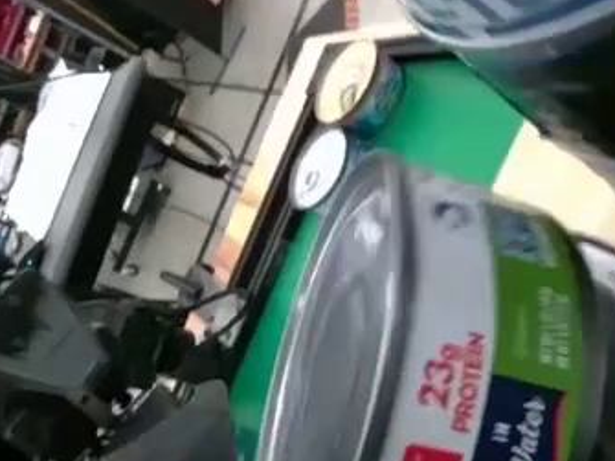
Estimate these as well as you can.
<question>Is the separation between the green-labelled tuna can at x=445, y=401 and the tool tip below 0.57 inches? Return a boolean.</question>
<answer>false</answer>
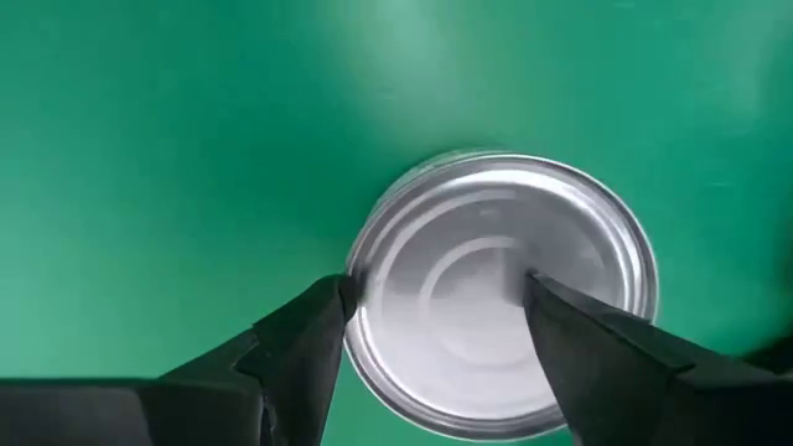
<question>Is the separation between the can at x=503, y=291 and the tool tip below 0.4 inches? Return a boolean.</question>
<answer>false</answer>
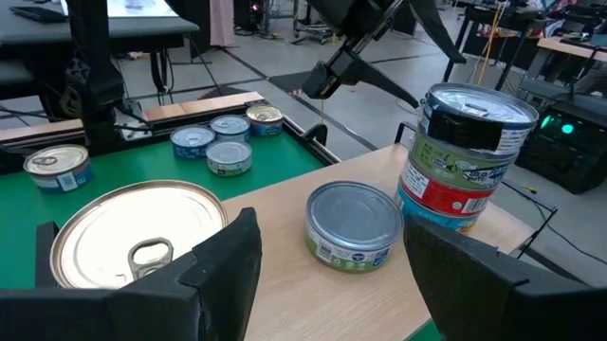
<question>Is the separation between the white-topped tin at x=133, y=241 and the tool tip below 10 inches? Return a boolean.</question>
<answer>true</answer>
